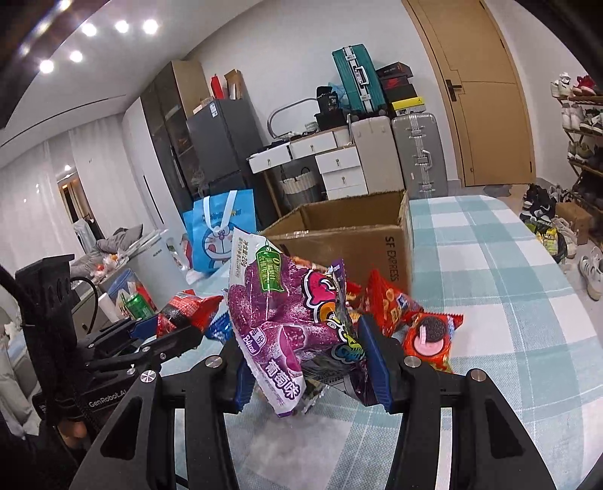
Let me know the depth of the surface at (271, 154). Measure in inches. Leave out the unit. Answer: 72.3
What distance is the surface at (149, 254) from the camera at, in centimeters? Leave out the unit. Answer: 56.9
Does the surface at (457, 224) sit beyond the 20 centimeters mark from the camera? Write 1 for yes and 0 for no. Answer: 1
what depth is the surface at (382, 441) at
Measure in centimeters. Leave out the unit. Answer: 13.5
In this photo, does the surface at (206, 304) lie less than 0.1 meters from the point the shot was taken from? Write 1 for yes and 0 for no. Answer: 0
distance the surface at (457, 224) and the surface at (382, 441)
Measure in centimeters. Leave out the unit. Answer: 40.2
